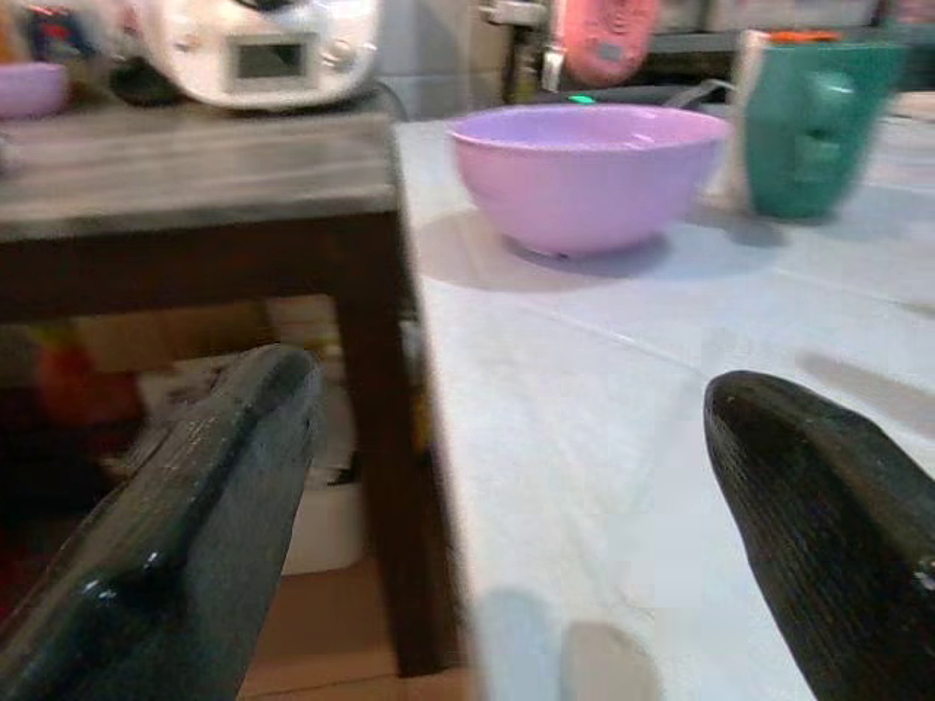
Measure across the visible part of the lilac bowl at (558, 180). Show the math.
Real size ≈ 11.8 cm
Edge pixels: (463, 183), (707, 177)
Size in pixels = √((707 − 463)² + (183 − 177)²) = 244 px
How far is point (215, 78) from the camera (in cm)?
75.5
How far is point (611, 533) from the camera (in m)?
0.152
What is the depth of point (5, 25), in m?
0.890
